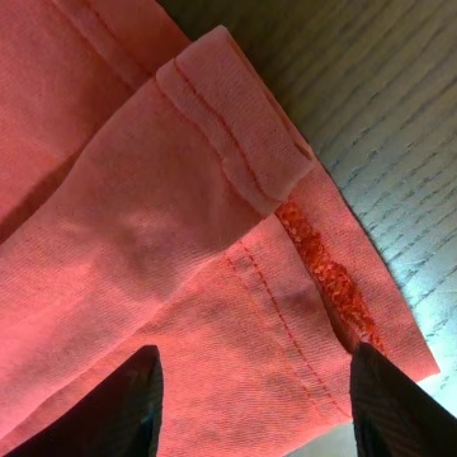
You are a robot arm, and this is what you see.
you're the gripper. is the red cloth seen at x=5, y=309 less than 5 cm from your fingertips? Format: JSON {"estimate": false}
